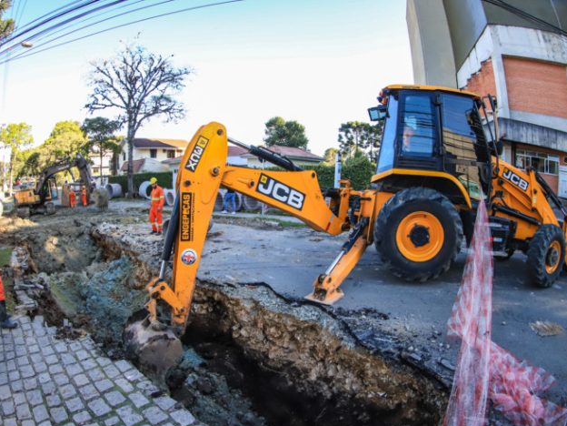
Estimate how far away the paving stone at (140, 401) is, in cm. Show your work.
Endpoints: (133, 392), (143, 406)
Real span: about 14.2 cm
Span in pixels = sqrt((143 - 133)^2 + (406 - 392)^2) = 17 px
Focal length: about 390 px
Depth = focal length * real span / span in pixels = 390 * 14.2 / 17 = 325.8 cm
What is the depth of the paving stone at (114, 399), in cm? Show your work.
Endpoints: (107, 401), (122, 394)
Real span: about 14.3 cm
Span in pixels = sqrt((122 - 107)^2 + (401 - 394)^2) = 17 px
Depth = focal length * real span / span in pixels = 390 * 14.3 / 17 = 328.1 cm
